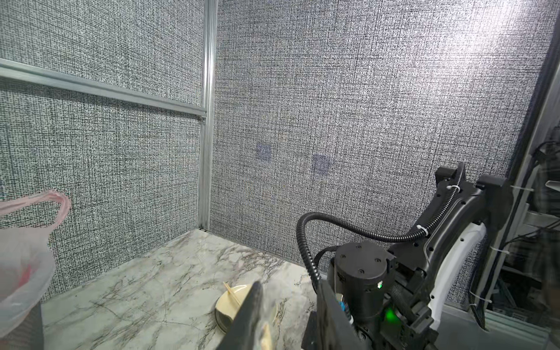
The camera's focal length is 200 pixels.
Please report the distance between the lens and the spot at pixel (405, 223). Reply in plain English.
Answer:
I'd say 609 mm.
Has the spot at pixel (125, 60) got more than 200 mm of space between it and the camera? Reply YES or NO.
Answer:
YES
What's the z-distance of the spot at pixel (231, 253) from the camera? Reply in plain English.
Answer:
Looks like 689 mm.
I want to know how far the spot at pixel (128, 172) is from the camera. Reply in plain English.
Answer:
Maybe 593 mm.
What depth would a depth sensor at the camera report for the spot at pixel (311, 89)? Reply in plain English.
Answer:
Around 662 mm.
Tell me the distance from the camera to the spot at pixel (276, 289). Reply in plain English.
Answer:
554 mm.
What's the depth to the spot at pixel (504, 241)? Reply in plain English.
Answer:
Approximately 502 mm.
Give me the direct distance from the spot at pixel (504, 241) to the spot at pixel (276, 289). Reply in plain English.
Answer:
~608 mm
